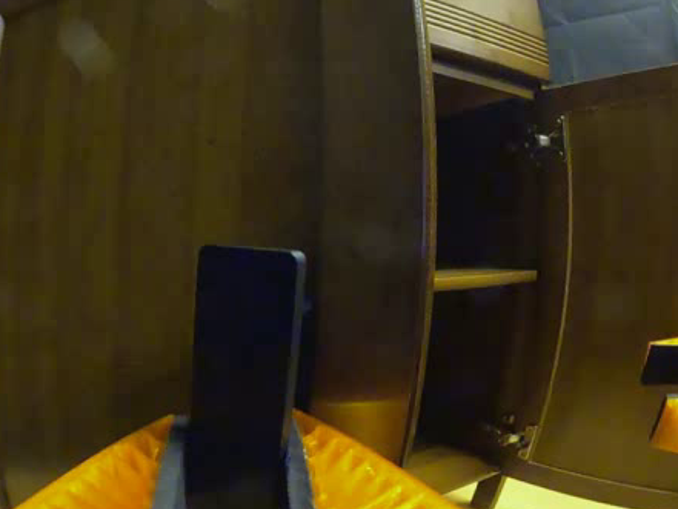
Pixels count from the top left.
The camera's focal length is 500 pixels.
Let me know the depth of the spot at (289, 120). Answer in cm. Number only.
16.2
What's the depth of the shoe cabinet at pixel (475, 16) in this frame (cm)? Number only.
44.6
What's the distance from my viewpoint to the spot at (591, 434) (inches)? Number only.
18.4
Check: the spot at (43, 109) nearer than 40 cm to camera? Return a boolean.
True
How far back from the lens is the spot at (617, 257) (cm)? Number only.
45.7
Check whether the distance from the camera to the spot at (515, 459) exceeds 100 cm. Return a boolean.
False
